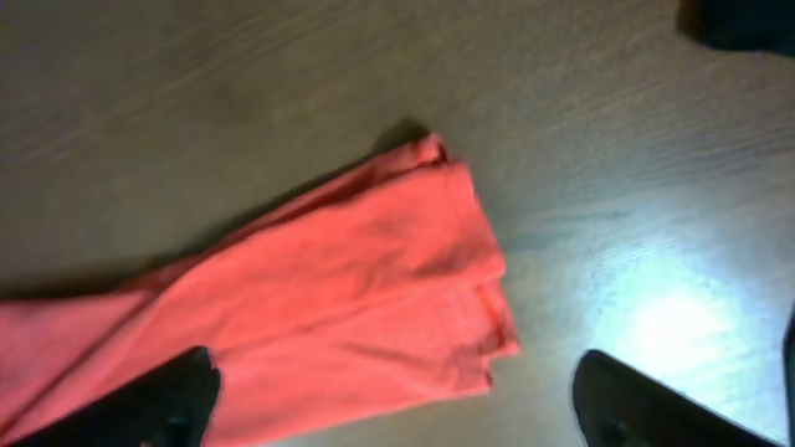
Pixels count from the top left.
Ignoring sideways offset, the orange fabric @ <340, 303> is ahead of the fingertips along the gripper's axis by 13.4 cm.
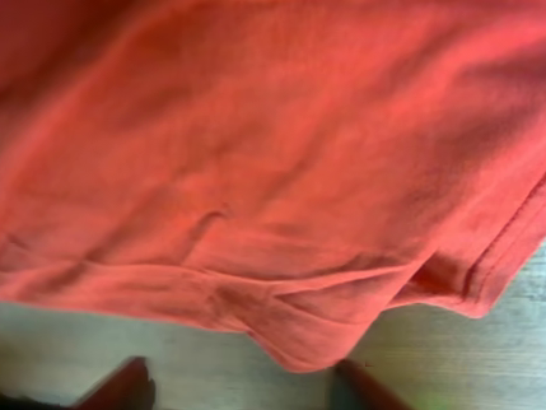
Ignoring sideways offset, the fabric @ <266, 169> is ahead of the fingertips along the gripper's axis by 10.4 cm.
